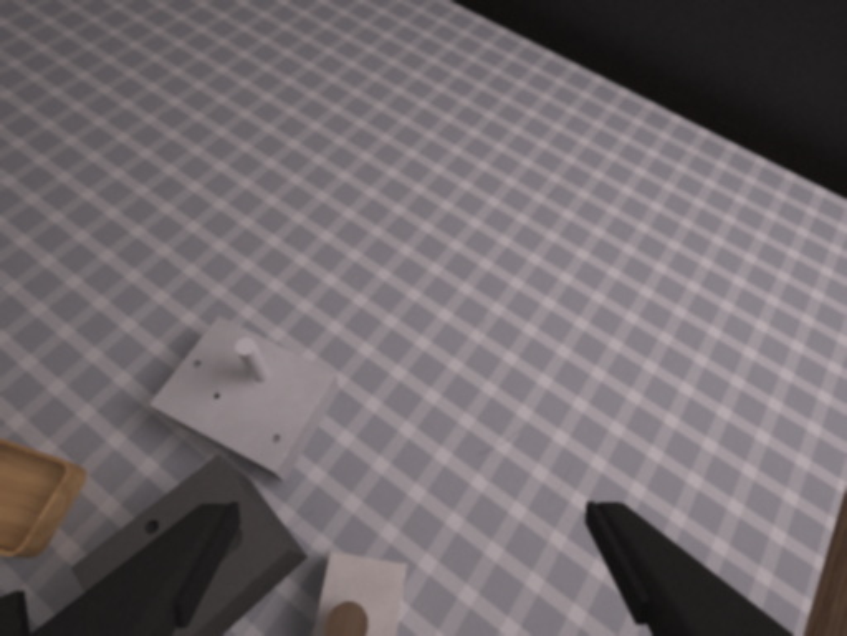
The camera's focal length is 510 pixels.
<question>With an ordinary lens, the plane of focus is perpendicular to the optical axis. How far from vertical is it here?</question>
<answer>62°.</answer>
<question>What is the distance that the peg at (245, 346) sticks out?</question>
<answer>4.4 centimetres.</answer>
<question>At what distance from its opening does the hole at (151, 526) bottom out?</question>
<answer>1.0 centimetres.</answer>
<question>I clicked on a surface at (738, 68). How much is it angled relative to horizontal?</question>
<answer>90°.</answer>
